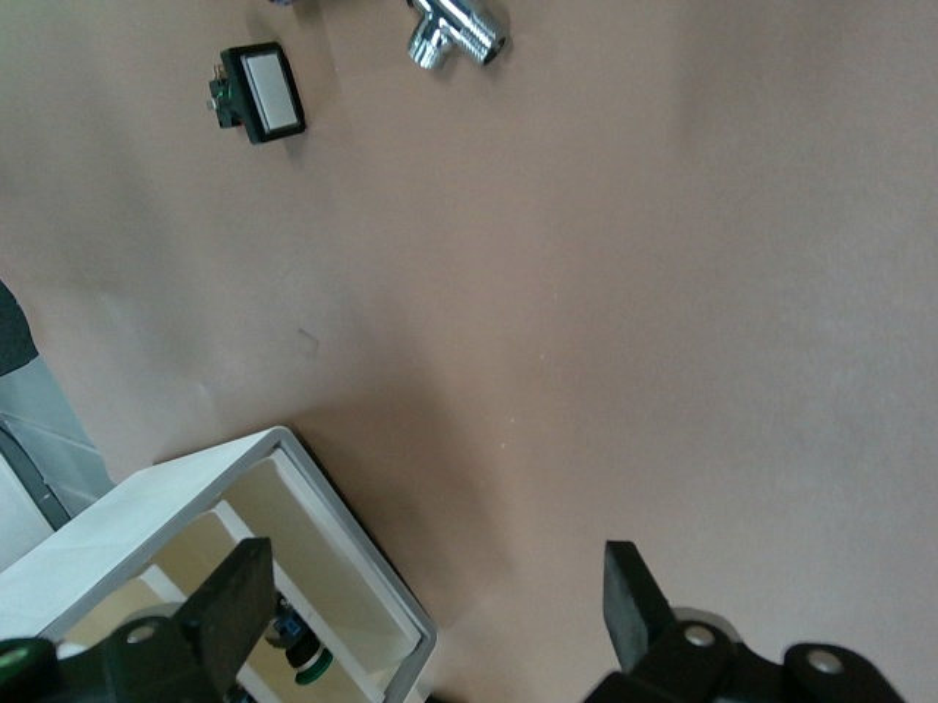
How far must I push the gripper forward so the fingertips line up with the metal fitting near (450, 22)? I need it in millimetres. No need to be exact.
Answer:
110 millimetres.
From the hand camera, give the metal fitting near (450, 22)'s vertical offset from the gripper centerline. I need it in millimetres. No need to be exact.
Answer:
Up by 206 millimetres.
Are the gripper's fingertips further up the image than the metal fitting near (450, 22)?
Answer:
No.
